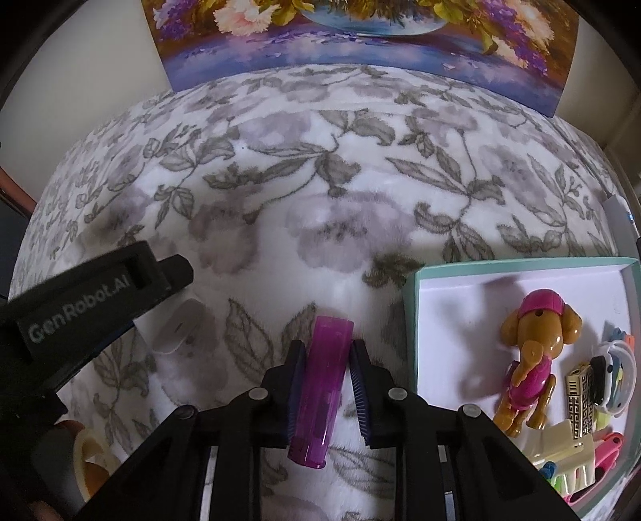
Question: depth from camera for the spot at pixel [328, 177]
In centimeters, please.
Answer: The camera is separated from the spot at pixel [328, 177] by 16cm.

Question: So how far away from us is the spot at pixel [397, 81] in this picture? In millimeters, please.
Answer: The distance from the camera to the spot at pixel [397, 81] is 198mm.

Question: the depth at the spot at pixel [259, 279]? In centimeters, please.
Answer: From where the picture was taken, the spot at pixel [259, 279] is about 14cm away.

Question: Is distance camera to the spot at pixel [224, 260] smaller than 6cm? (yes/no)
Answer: no

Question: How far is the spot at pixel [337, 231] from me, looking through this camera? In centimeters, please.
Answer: From the viewpoint of this photo, the spot at pixel [337, 231] is 15cm away.

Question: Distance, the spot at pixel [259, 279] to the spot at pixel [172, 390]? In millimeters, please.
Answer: The spot at pixel [172, 390] lies at a distance from the spot at pixel [259, 279] of about 94mm.

